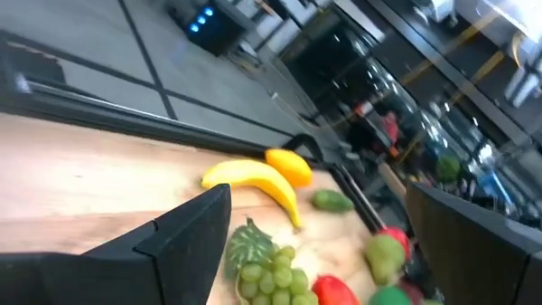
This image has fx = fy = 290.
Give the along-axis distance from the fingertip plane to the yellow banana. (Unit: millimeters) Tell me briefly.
Looks like 256 millimeters.

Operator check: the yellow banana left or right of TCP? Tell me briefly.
Left.

